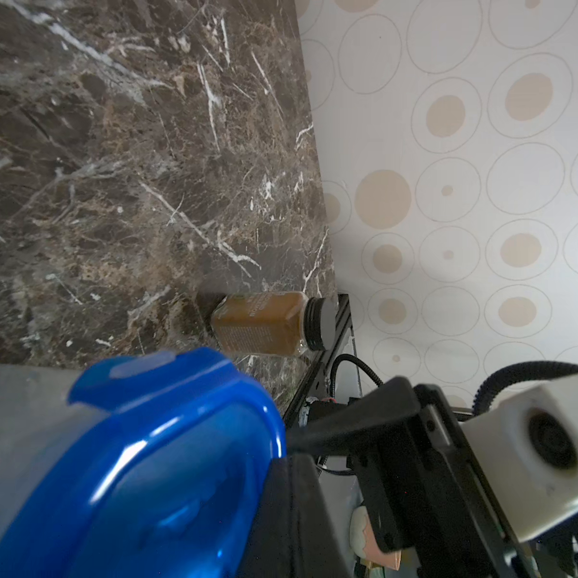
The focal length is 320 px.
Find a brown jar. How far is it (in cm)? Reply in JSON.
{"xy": [265, 323], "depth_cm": 27.2}
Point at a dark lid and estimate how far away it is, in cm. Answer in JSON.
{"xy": [319, 309], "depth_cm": 26.0}
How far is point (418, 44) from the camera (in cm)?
51.0
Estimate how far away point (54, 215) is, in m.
0.18
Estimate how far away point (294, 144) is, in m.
0.48
